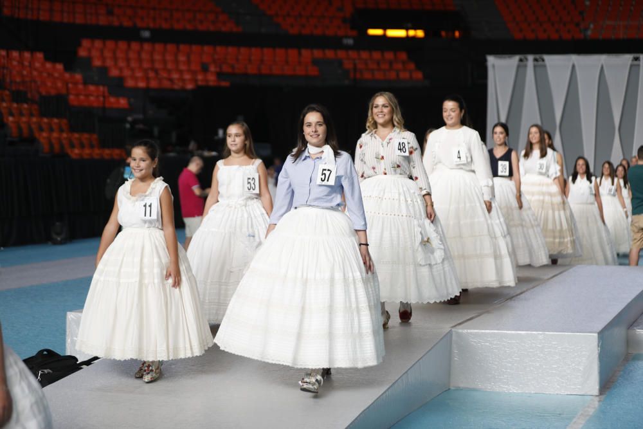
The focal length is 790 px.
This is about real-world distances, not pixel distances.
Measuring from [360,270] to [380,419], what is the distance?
73 centimetres

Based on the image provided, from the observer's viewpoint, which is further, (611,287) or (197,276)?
(611,287)

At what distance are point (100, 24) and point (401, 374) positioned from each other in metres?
18.0

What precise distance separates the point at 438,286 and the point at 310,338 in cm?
178

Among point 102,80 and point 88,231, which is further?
point 102,80

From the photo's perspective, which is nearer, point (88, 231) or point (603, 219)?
point (603, 219)

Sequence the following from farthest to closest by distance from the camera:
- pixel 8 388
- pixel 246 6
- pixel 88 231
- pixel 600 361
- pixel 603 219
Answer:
pixel 246 6 > pixel 88 231 > pixel 603 219 > pixel 600 361 > pixel 8 388

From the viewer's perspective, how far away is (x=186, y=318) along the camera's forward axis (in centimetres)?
393

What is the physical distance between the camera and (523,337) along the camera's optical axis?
4797 millimetres

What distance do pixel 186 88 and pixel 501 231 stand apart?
13274mm

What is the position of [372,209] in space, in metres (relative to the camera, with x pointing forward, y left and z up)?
(5.12, -0.33, 0.03)

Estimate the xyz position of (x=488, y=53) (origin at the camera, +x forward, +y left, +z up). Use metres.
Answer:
(20.20, -4.26, 4.12)

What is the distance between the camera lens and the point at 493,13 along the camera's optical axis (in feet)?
77.0

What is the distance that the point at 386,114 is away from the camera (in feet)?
16.4

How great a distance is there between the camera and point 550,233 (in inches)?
352

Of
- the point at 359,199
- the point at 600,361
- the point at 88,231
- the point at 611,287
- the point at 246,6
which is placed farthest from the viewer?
the point at 246,6

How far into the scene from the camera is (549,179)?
9031 mm

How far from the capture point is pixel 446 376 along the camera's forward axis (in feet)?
16.1

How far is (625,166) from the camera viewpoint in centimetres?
1350

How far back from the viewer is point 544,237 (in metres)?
8.89

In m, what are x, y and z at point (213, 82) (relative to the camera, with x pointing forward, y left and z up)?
(19.20, 2.63, 3.20)

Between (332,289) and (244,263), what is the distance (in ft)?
5.58

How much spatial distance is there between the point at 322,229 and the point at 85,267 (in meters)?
7.19
